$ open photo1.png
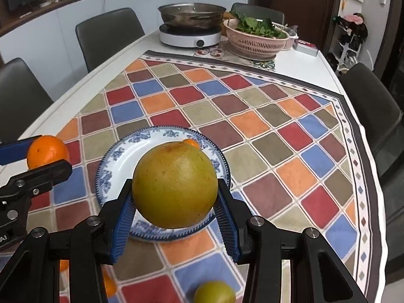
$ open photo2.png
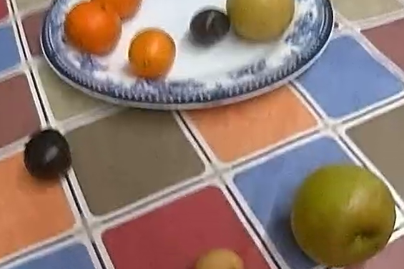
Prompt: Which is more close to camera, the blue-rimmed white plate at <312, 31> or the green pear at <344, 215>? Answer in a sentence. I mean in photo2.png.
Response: Comparing the blue-rimmed white plate at <312, 31> and the green pear at <344, 215>, the smaller distance from the camera belongs to the green pear.

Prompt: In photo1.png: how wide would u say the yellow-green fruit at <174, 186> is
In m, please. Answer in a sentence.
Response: The breadth of the yellow-green fruit at <174, 186> is about 0.042 m.

